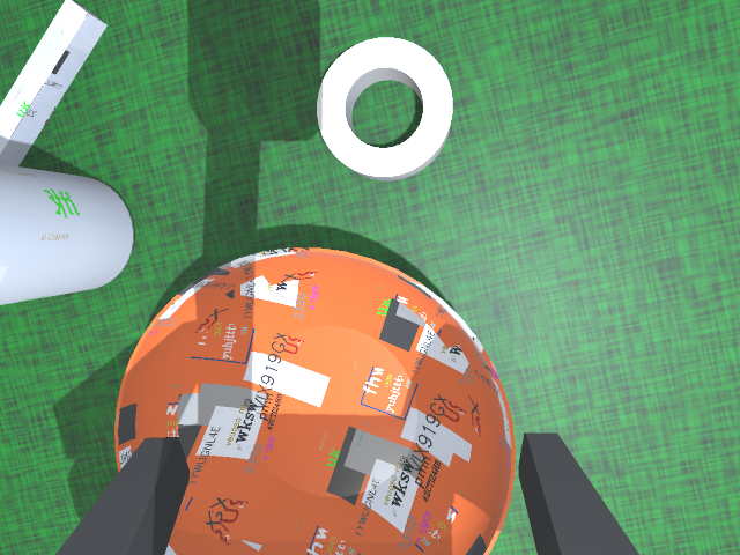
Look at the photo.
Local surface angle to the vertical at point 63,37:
90 deg
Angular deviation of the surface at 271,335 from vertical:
55 deg
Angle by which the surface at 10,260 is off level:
90 deg
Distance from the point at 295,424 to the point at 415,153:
13.4 centimetres
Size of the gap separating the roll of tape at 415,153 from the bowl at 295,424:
3.8 centimetres
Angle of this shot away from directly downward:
8 deg
